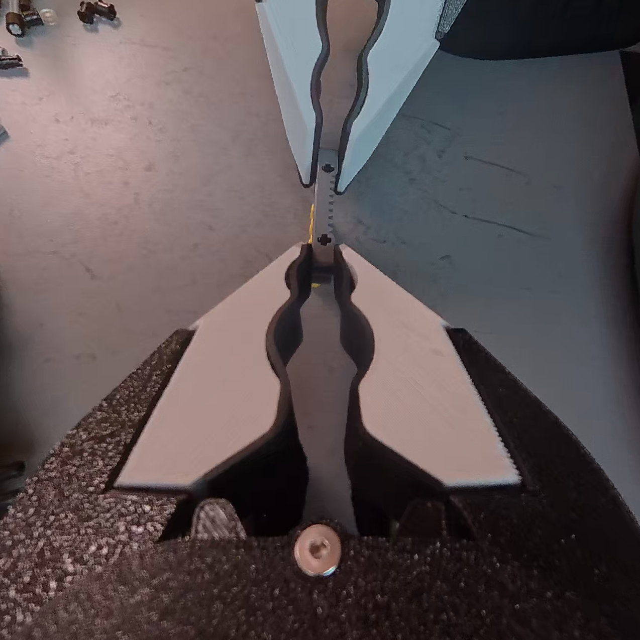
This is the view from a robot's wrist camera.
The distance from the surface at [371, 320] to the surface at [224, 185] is 4.8 inches.
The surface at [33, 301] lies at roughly 6.3 inches from the camera.
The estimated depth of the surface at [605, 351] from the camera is 7.2 inches.
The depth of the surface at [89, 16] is 7.9 inches.
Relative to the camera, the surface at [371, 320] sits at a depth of 3.9 inches.
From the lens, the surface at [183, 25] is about 8.4 inches away.
